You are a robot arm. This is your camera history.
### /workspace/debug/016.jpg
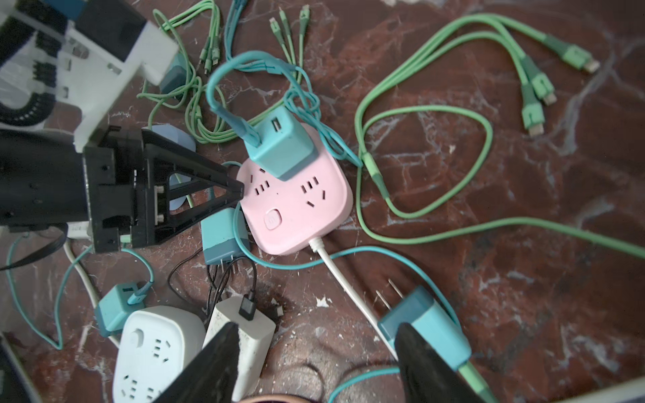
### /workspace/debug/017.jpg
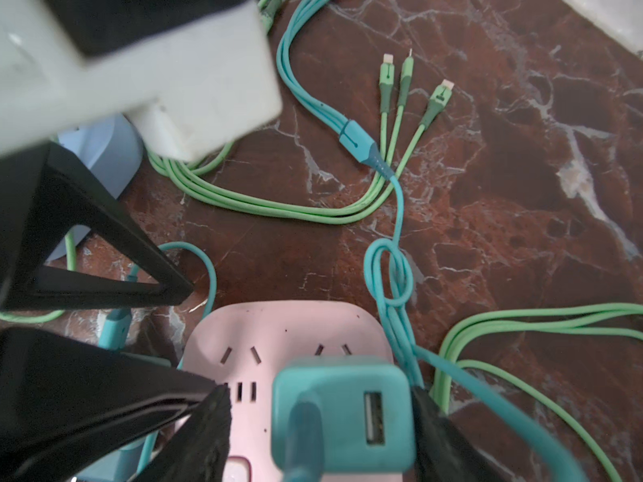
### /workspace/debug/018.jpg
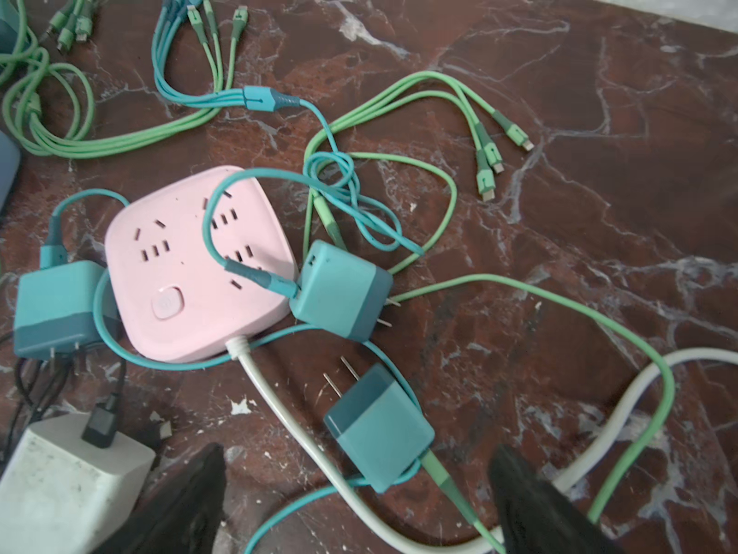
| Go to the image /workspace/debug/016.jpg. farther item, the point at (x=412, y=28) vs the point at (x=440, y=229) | the point at (x=412, y=28) |
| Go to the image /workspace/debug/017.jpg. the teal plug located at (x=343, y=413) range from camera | 7.6 centimetres |
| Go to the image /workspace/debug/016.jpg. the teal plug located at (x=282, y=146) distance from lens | 16.5 centimetres |
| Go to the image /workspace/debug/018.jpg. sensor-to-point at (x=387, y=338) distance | 19.9 centimetres |
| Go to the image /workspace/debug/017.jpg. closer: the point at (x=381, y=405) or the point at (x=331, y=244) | the point at (x=381, y=405) |
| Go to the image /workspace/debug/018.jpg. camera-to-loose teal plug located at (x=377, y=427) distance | 15.8 centimetres |
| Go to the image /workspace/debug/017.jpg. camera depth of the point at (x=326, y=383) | 7.9 centimetres |
